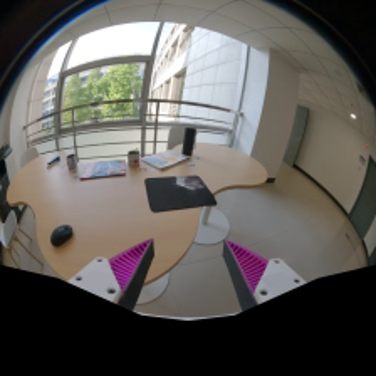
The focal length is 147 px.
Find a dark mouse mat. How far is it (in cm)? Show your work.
Pixel: (178, 192)
Edges: (147, 195), (206, 189)
Size in pixels = sqrt((206 - 147)^2 + (195 - 189)^2) = 59 px
Real size ≈ 28.4 cm
Depth = focal length * real size / size in pixels = 147 * 28.4 / 59 = 70.8 cm
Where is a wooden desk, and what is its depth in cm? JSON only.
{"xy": [101, 210], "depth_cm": 50.2}
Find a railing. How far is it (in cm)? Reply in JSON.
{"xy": [118, 110], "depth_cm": 168.9}
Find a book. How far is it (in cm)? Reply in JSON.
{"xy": [101, 168], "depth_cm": 75.3}
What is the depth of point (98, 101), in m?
1.508
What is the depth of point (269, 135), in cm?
203.6
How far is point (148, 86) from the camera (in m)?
1.634
